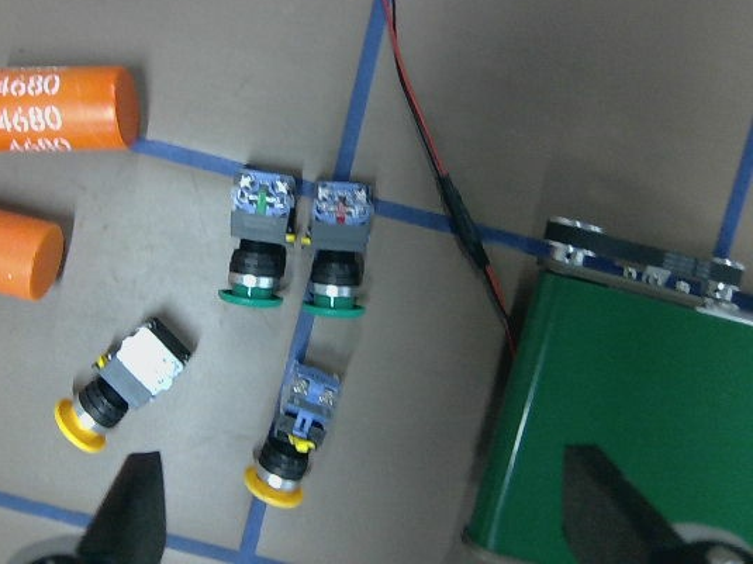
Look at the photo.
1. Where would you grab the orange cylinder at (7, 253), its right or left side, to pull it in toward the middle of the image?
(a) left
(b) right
b
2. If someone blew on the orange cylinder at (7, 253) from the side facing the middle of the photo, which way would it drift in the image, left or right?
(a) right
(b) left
b
